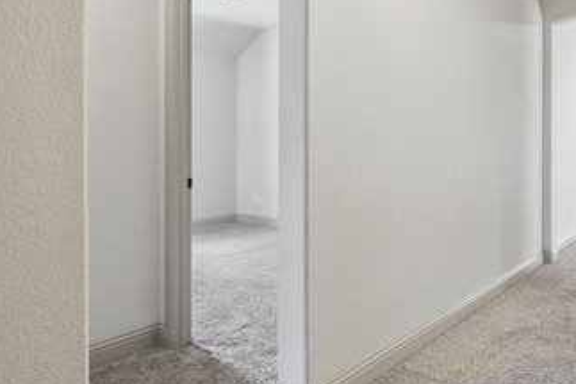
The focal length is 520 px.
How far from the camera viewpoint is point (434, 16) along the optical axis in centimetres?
279

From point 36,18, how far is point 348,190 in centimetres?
140

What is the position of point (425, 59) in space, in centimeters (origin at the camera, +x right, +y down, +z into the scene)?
(75, -71, 272)

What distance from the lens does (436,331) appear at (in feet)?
9.67

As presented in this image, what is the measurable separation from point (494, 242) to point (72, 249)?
3077mm

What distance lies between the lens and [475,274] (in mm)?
3404

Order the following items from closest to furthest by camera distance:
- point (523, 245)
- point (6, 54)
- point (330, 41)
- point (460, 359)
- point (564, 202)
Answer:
point (6, 54) → point (330, 41) → point (460, 359) → point (523, 245) → point (564, 202)

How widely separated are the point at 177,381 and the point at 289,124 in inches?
52.9

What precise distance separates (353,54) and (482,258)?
1.93 meters

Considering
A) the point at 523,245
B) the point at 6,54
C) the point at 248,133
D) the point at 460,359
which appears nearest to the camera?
the point at 6,54

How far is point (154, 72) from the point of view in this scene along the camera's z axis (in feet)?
9.42

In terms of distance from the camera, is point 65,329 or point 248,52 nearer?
point 65,329

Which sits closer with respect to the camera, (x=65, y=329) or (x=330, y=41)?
(x=65, y=329)

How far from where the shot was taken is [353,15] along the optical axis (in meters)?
2.21

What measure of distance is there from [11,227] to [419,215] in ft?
6.68

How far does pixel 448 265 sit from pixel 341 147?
50.9 inches

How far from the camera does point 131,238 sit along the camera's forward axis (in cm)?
287

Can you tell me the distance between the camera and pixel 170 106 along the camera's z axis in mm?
2871

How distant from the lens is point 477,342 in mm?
2906

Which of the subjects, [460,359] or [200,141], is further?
[200,141]

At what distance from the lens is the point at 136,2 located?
278 cm

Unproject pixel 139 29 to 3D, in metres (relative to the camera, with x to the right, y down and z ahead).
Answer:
(-0.78, -0.87, 2.80)

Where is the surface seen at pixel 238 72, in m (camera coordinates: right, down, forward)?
(-0.70, -1.74, 7.53)
